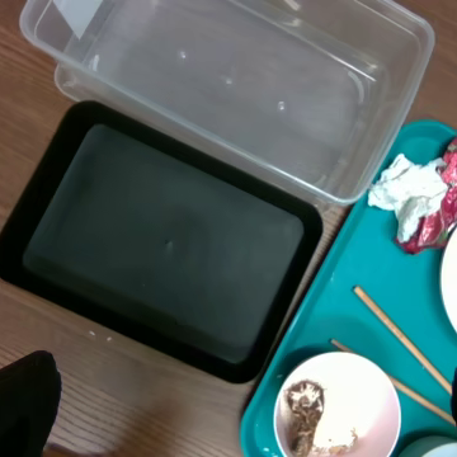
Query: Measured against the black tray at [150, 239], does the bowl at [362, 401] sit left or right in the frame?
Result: right
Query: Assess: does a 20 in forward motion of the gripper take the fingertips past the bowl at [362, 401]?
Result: yep
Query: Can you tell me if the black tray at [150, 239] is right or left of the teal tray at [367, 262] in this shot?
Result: left
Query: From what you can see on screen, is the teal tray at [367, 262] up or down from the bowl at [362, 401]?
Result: up
